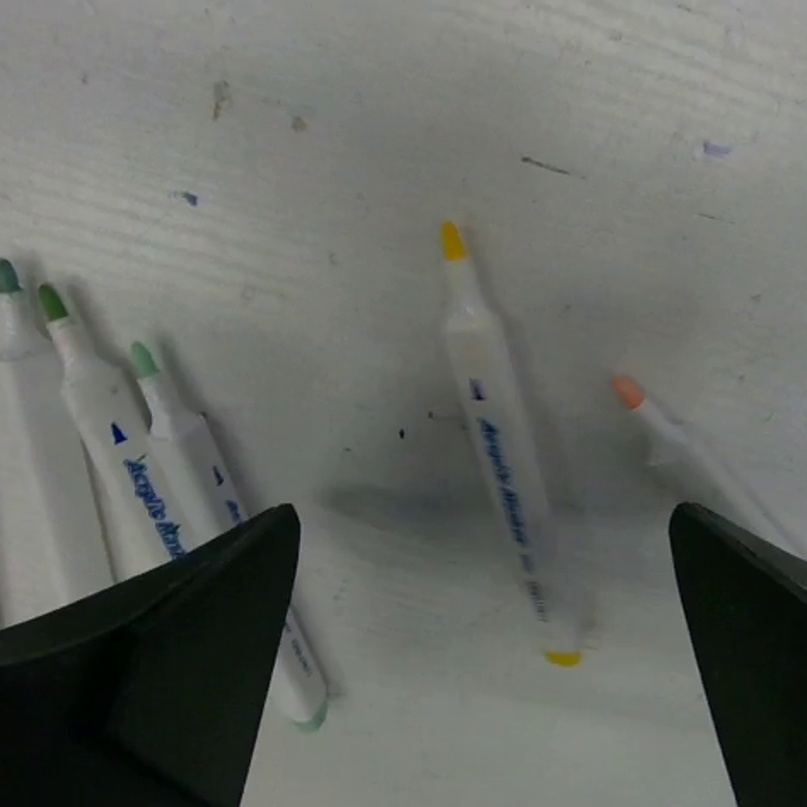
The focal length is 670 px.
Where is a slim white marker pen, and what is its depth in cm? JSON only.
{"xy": [106, 413], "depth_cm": 15.4}
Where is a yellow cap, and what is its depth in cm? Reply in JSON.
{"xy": [454, 251], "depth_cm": 13.6}
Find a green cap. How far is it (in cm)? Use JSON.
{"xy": [53, 307], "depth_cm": 14.3}
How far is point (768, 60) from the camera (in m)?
0.12
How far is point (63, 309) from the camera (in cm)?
14.4
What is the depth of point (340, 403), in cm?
15.2
